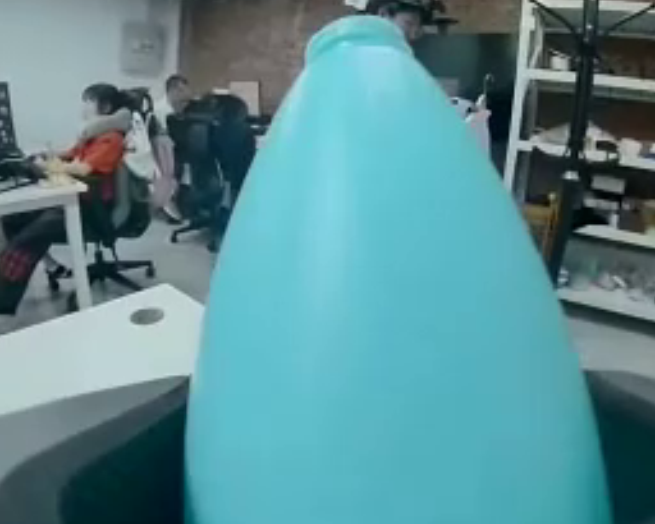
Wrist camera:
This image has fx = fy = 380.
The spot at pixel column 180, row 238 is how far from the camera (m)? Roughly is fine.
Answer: around 3.10 metres
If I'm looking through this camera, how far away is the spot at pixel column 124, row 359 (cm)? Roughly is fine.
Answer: around 56 centimetres
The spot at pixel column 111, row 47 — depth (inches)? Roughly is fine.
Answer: around 160 inches
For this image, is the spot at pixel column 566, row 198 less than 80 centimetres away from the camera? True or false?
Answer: false
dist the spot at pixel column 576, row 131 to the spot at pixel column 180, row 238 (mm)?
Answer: around 2883 millimetres
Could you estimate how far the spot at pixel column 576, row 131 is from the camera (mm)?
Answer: around 977 millimetres
